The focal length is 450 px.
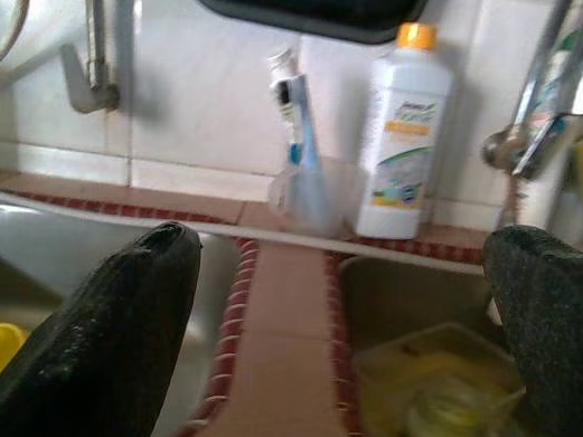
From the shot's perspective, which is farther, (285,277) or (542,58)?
(542,58)

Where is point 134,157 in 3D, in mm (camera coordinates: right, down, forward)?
(-190, -75, 552)

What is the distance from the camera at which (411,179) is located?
1.530 ft

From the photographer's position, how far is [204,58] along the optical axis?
0.510 m

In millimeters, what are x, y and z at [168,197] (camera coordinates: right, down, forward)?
(-147, -26, 545)

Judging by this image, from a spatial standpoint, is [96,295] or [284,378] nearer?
[96,295]

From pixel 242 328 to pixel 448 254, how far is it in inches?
10.63

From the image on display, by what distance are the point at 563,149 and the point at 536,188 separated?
0.047 m

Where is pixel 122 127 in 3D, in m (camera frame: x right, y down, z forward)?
(-0.202, -0.109, 0.541)

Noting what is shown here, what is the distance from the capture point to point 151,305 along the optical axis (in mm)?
74

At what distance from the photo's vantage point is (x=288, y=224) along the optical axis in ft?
1.498

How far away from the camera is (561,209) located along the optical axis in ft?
1.569

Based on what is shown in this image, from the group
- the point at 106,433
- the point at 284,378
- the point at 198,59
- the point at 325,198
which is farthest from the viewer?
the point at 198,59

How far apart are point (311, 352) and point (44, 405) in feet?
0.854

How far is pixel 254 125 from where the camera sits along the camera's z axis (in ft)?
1.747

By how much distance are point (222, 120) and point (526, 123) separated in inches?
13.56

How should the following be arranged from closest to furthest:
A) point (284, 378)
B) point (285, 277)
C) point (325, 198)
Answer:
point (284, 378) → point (285, 277) → point (325, 198)

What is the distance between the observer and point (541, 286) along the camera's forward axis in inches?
3.14

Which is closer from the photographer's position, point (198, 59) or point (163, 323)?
point (163, 323)

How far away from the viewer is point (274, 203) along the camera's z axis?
454 millimetres

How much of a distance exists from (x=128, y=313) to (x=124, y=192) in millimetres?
508

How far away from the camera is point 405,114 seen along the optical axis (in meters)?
0.443

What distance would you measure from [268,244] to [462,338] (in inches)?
9.40
